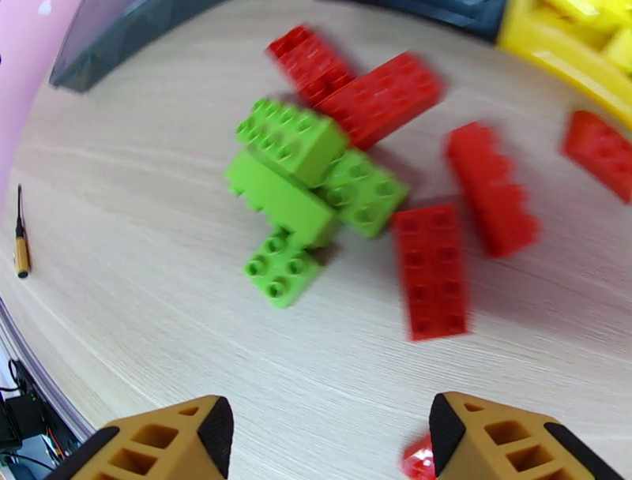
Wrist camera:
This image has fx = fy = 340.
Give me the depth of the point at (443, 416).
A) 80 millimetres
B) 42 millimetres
A)
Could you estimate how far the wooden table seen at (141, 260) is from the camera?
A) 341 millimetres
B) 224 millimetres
B)
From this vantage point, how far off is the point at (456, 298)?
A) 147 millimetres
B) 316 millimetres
A)
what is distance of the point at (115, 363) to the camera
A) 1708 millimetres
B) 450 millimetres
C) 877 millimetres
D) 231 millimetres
D)
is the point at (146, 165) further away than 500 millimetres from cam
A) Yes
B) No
B)
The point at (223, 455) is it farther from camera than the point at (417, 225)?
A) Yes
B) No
B)
